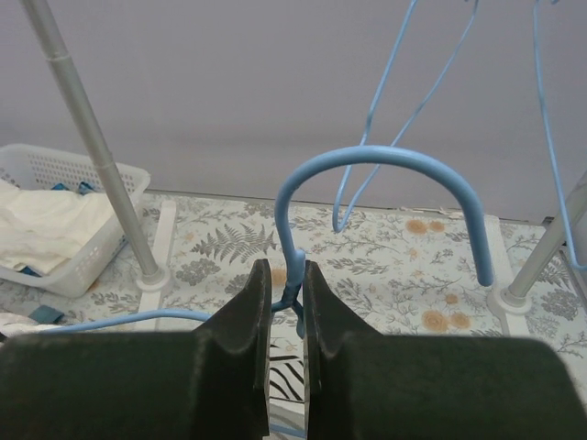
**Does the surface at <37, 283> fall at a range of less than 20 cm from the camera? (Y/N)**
N

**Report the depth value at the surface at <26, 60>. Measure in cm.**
61.8 cm

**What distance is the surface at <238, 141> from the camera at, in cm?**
69.0 cm

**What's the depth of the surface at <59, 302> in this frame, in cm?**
58.4 cm

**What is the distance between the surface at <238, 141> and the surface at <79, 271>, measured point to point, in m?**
0.351 m

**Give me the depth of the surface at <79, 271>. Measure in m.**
0.542 m

